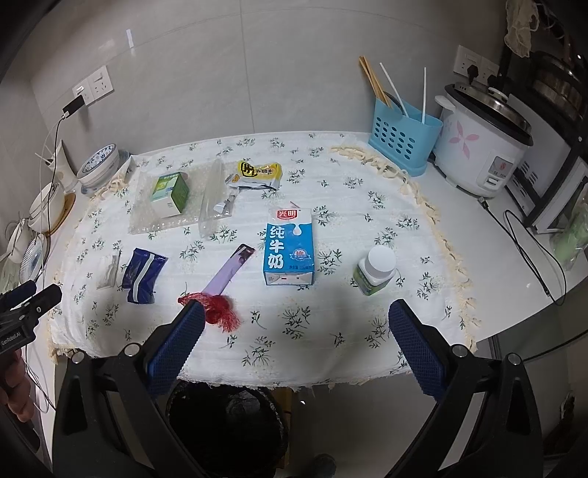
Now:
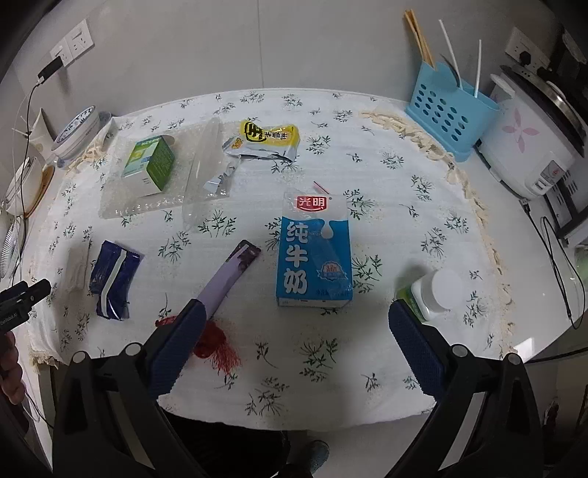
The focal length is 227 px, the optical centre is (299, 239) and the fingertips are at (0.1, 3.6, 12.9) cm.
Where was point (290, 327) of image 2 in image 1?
[275, 299]
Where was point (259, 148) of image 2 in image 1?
[252, 181]
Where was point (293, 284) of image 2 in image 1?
[274, 263]
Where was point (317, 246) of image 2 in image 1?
[290, 240]
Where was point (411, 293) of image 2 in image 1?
[359, 268]
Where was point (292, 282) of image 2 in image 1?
[273, 261]
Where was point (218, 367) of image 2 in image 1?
[222, 330]
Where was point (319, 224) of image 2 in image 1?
[292, 227]
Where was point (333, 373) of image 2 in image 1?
[308, 332]
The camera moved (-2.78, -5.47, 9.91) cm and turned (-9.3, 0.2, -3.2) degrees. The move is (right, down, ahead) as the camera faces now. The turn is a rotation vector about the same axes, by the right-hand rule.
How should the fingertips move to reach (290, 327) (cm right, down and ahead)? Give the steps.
In image 1: (275, 299)
Lens distortion: small
With the camera's turn undone = (275, 299) rotated by (9.3, -0.2, 3.2) degrees = (273, 260)
Parallax in y = 260 - 327 = -67 px
Pixels from centre = 260 - 239 = 21 px
Depth = (focal length * move down - pixels from centre * move ahead) / parallax = (227 * (-5.47) - 21 * 9.91) / (-67) = (-1241.69 - 208.11) / (-67) = -1449.8 / (-67) = 21.6 cm
Right of the camera ~ -0.9 cm
Down from the camera ~ 8.8 cm
From the fingertips = (right, down, depth) - fingertips = (-0.9, 8.8, 21.6) - (0.1, 3.6, 12.9) = (-1.0, 5.2, 8.7) cm
Between the fingers? no
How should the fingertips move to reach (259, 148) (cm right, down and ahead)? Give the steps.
In image 1: (252, 181)
Lens distortion: too large to triangulate
Estimated depth ~ 29.4 cm
Right of the camera ~ -5.5 cm
Down from the camera ~ -12.7 cm
From the fingertips = (right, down, depth) - fingertips = (-5.5, -12.7, 29.4) - (0.1, 3.6, 12.9) = (-5.6, -16.3, 16.5) cm
Between the fingers? no
